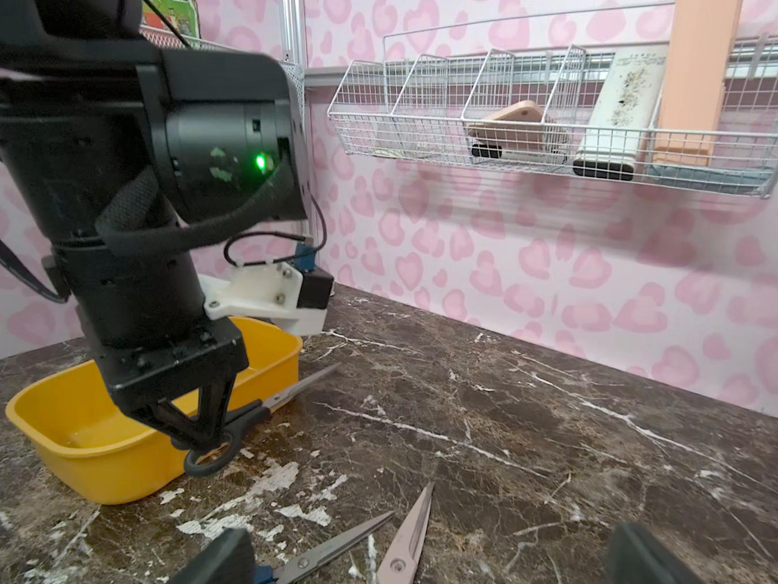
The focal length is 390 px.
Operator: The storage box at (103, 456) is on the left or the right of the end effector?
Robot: Left.
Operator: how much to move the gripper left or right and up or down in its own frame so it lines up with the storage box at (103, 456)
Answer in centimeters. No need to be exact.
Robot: Left 25 cm; down 13 cm.
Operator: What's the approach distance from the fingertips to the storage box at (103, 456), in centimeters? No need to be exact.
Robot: 16 cm.
